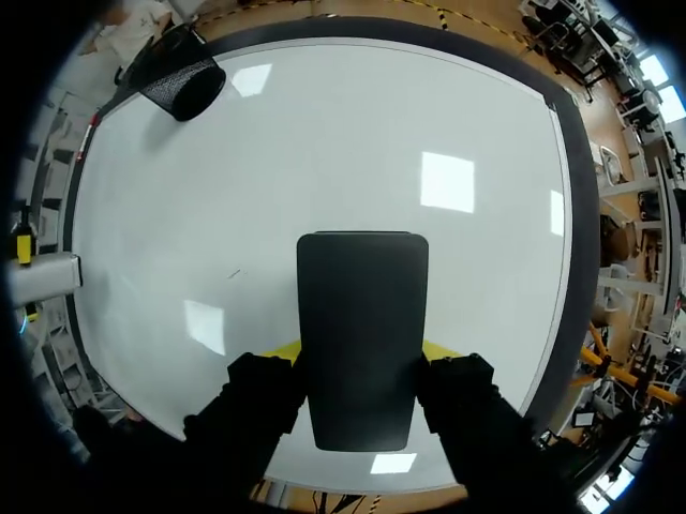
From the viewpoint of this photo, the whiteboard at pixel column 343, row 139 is 7 in away.
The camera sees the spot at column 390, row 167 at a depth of 7 in.
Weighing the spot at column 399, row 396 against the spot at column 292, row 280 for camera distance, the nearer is the spot at column 399, row 396.
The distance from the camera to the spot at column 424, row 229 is 7 in.
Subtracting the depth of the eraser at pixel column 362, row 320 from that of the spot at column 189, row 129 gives 4 in.
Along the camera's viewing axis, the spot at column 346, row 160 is 7 in out.
